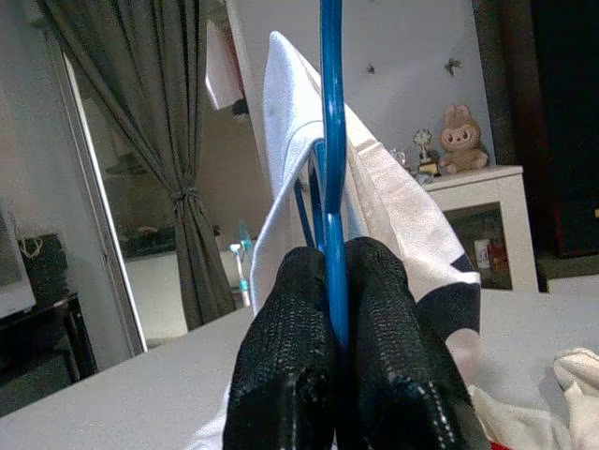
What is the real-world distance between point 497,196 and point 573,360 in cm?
68.9

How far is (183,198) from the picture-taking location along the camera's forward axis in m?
1.516

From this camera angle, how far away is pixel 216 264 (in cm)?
151.8

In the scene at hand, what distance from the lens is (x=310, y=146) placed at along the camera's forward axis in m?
0.117

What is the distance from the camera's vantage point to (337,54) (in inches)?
3.14

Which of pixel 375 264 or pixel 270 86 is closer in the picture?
pixel 375 264

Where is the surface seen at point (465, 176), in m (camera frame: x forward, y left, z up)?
(1.039, -0.465, 0.124)

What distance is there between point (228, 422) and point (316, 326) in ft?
0.068

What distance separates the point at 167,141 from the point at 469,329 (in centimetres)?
148.1

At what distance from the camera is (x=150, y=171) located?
5.011ft

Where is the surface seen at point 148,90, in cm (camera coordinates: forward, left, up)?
(147.7, 58.8, 51.4)

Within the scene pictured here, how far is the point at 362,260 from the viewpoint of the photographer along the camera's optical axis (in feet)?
0.283

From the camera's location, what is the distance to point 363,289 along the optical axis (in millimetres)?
77

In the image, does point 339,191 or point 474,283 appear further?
point 474,283

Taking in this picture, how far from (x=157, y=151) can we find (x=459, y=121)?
112.9cm

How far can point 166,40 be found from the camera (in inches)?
56.27

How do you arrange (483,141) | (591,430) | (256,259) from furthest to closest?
(483,141) > (591,430) > (256,259)

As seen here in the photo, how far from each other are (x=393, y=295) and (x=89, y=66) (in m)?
1.790

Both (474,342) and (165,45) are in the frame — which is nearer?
(474,342)

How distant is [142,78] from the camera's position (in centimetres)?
148.6

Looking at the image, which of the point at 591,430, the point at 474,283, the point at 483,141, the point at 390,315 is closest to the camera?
the point at 390,315

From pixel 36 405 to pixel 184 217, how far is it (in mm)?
919

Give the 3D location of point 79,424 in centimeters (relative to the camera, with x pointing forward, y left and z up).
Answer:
(54.9, 31.9, -29.5)
